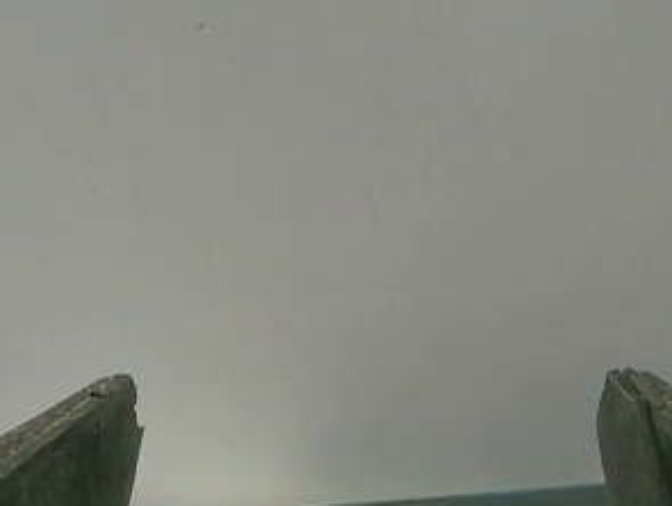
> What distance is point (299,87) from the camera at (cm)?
66.8
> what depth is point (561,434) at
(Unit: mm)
804
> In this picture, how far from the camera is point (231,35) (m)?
0.654
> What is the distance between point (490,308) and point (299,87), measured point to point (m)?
0.243
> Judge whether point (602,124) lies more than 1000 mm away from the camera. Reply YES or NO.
NO.
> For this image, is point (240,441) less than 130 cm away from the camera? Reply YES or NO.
YES.
